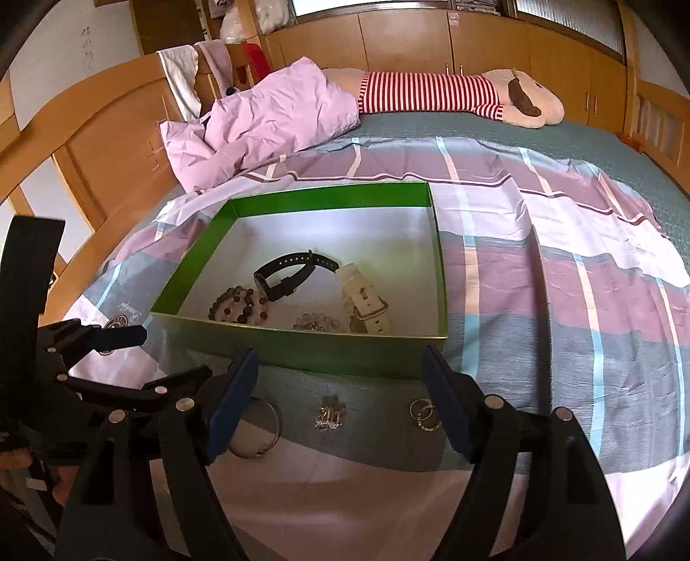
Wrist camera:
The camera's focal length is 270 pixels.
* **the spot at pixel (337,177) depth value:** 49 cm
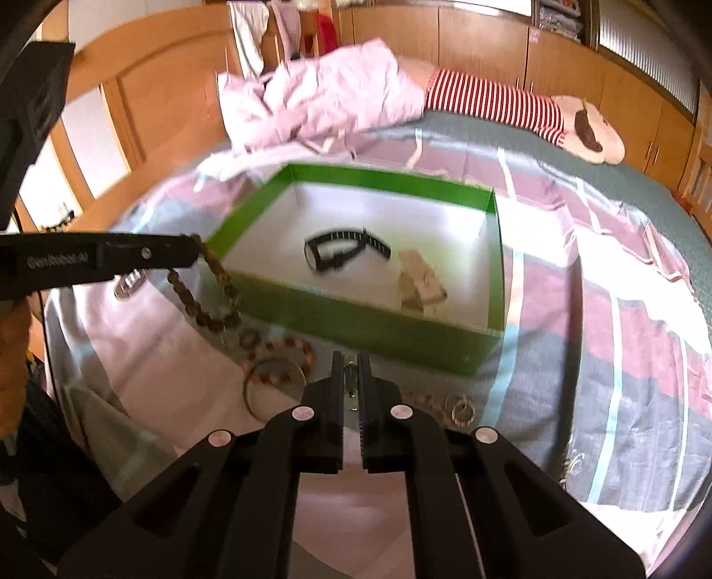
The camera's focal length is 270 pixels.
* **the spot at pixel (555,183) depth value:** 44 cm
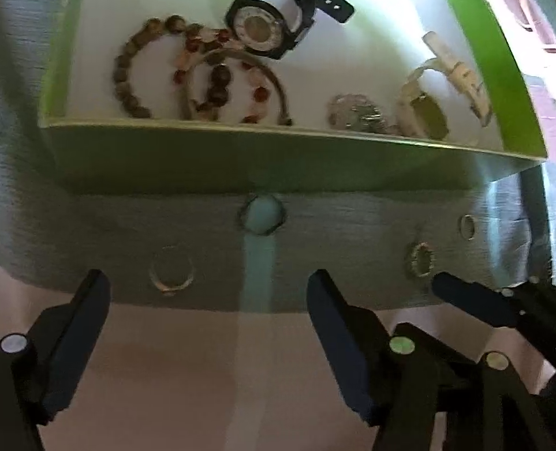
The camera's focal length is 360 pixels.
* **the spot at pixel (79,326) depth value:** 8 cm
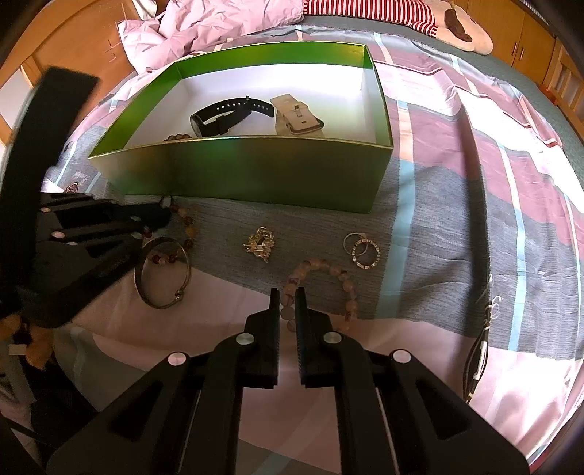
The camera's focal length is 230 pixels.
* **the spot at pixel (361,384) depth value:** 5 cm
